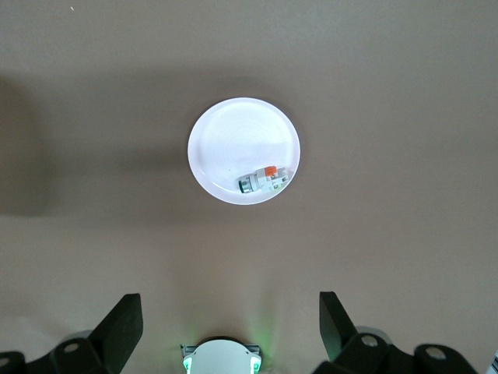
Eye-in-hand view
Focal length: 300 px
Straight-line distance, gripper fingertips to the white plate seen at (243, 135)?
36.5 cm

